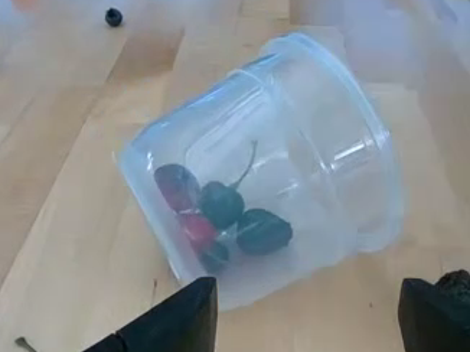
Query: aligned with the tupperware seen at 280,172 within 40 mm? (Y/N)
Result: Y
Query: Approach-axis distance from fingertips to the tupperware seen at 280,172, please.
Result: 2.4 in
